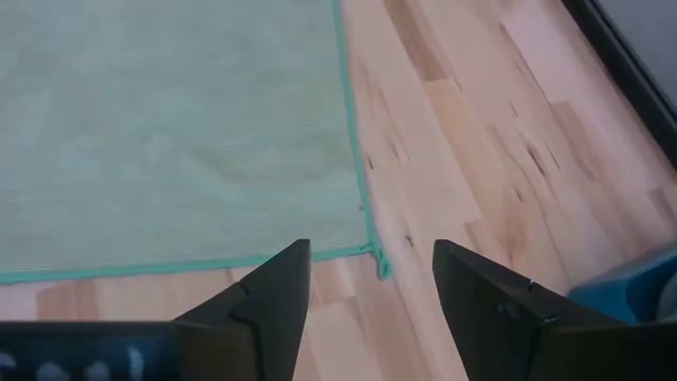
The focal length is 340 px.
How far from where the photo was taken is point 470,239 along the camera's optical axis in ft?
0.979

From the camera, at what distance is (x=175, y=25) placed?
1.113 ft

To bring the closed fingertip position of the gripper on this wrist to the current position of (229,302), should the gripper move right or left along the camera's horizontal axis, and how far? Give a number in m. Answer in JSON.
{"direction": "left", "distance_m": 0.032}

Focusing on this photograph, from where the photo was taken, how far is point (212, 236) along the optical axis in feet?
0.896

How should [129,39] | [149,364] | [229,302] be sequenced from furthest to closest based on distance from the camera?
[129,39]
[229,302]
[149,364]

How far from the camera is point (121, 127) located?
29.6 centimetres

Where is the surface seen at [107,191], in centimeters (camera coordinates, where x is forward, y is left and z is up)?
(27.6, 18.8, 0.1)

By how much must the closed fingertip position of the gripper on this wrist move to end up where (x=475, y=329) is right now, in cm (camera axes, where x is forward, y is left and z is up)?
(-3.0, -2.1, -1.3)

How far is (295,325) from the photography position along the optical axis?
84mm

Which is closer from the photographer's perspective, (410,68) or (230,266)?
(230,266)

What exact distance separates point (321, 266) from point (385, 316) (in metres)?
0.064

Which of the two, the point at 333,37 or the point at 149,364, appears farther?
the point at 333,37

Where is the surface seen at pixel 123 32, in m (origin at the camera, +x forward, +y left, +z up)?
(0.329, 0.210, 0.155)

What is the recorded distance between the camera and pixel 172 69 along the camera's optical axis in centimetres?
32.2

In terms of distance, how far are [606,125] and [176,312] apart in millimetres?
447

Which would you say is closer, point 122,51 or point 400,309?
point 400,309

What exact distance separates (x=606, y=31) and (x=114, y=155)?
0.525 m

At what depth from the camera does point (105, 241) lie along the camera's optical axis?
262 mm

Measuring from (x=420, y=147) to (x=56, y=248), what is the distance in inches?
12.17

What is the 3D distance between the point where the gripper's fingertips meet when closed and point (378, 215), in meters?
0.188

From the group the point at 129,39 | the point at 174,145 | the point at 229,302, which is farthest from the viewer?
the point at 129,39

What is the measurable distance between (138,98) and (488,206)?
331mm

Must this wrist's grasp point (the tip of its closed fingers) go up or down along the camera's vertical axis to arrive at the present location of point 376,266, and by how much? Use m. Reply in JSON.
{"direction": "down", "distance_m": 0.042}

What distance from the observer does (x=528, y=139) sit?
343 mm

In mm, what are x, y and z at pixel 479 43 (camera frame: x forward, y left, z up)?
(379, -155, 164)

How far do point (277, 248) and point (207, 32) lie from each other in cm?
23.0

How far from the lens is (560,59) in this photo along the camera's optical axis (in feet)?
1.266
